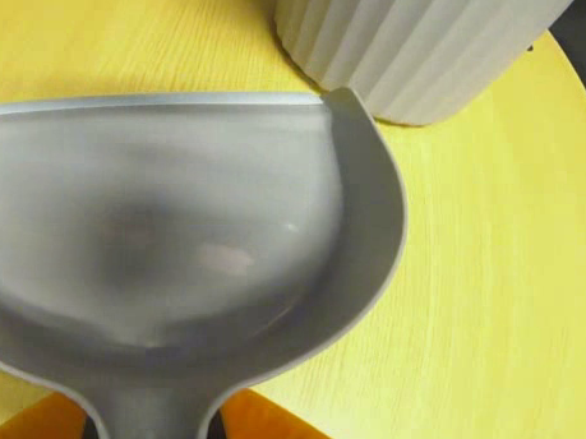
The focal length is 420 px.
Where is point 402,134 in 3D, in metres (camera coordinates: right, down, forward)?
(0.081, -0.064, 0.277)

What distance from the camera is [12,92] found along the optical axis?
0.677ft

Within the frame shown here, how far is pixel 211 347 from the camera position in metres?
0.159

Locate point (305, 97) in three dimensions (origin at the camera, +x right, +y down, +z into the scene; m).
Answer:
(0.010, -0.070, 0.203)

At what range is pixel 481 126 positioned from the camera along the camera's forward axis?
30.8 centimetres

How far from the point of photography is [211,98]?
0.184 m

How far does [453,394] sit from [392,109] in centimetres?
20.1

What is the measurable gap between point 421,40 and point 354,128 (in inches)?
2.67

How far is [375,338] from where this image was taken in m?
0.218

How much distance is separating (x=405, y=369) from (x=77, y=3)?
374 mm

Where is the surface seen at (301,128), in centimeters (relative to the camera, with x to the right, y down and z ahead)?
(0.6, -5.1, 20.1)

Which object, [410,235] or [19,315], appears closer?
[19,315]

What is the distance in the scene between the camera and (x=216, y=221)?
0.180m

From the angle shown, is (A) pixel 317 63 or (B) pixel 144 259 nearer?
(B) pixel 144 259

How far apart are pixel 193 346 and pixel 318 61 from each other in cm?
19.9

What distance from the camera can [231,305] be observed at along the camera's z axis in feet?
0.558

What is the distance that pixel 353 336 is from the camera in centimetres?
21.4

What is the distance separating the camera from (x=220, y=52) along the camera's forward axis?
10.27 inches

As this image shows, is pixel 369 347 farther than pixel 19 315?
Yes

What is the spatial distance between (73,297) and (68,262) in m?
0.018
